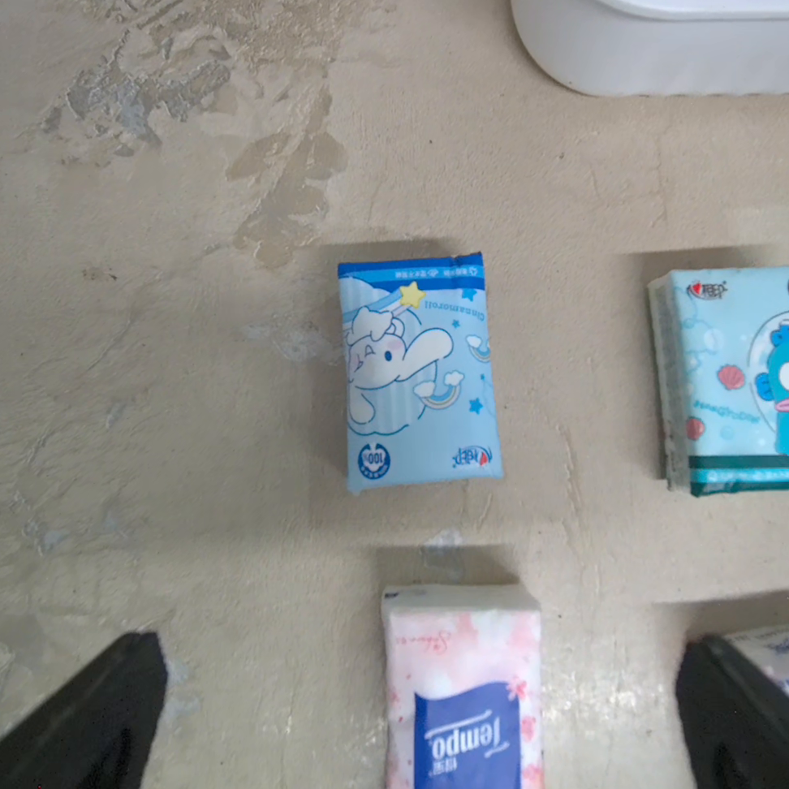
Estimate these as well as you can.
If the pale blue packet at pixel (x=415, y=308) tows the tissue pack at pixel (x=735, y=321) behind it, which way is the pair heading in the image, right or left? Answer in JSON.
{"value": "left"}
If the pale blue packet at pixel (x=415, y=308) tows the tissue pack at pixel (x=735, y=321) behind it, which way is the pair heading in the image, right or left? Answer in JSON.
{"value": "left"}
